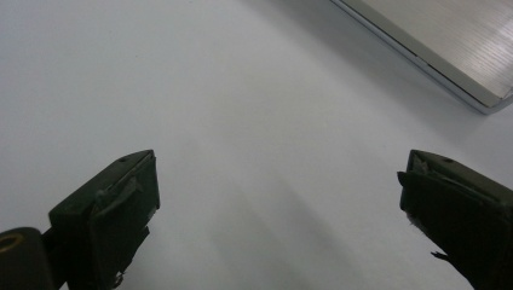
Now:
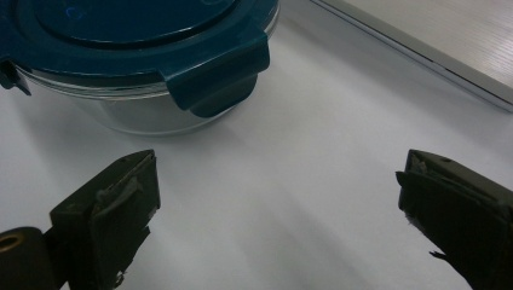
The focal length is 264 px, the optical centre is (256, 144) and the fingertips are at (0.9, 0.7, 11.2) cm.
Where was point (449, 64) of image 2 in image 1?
[432, 61]
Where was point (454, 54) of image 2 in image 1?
[439, 51]
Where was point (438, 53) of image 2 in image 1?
[424, 49]
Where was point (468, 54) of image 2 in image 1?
[452, 52]
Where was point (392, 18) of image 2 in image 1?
[382, 6]
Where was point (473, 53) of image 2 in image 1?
[456, 51]
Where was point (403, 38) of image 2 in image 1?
[390, 28]
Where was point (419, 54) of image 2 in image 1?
[404, 47]
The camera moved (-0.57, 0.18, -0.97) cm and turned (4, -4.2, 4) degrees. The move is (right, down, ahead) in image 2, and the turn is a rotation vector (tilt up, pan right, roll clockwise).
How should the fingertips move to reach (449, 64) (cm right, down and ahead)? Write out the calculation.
Match in image 1: (432, 61)
Lens distortion: small
Corrected for the turn = (432, 61) rotated by (-4, 4.2, -4) degrees = (451, 64)
Shift in x = 451 - 449 = 2 px, too small to triangulate
Depth by eye ~ 19.5 cm
Right of the camera ~ 14.5 cm
Down from the camera ~ -6.0 cm
From the fingertips = (right, down, depth) - fingertips = (14.5, -6.0, 19.5) - (0.9, 0.7, 11.2) = (13.6, -6.7, 8.3) cm
If I closed now, would that point be between the fingertips? no
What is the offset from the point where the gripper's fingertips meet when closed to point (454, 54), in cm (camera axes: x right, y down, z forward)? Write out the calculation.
Match in image 1: (439, 51)
Lens distortion: small
Corrected for the turn = (439, 51) rotated by (-4, 4.2, -4) degrees = (458, 53)
Shift in x = 458 - 454 = 4 px, too small to triangulate
Depth by eye ~ 19.4 cm
Right of the camera ~ 14.7 cm
Down from the camera ~ -6.7 cm
From the fingertips = (right, down, depth) - fingertips = (14.7, -6.7, 19.4) - (0.9, 0.7, 11.2) = (13.8, -7.4, 8.2) cm
If I closed now, would that point be between the fingertips? no
